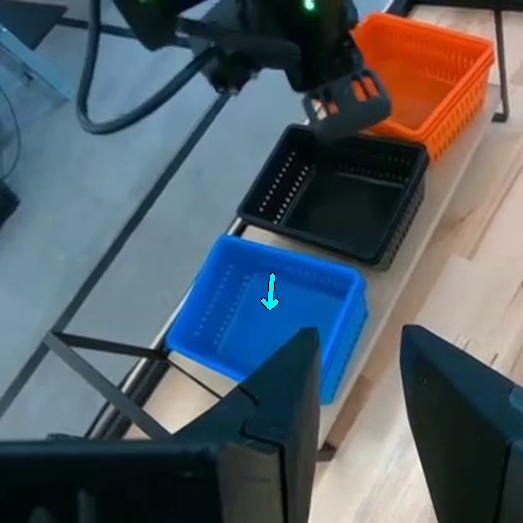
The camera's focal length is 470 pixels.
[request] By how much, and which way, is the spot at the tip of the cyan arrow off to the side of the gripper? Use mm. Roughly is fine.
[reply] left 57
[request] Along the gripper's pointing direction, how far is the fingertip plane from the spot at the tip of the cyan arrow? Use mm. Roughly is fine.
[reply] 325
